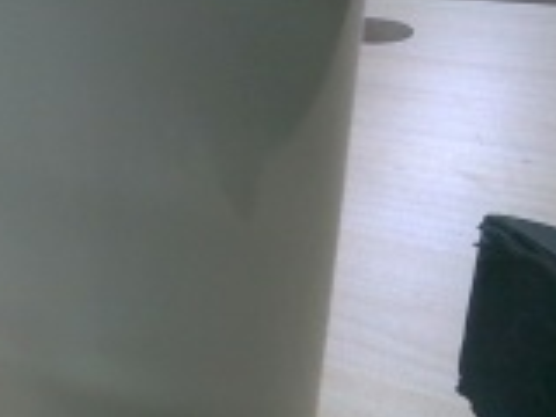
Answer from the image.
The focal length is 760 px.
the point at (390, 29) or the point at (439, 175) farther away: point at (390, 29)
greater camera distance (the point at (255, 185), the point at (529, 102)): point at (529, 102)
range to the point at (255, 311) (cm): 11.8
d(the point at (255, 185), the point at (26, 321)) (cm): 3.9
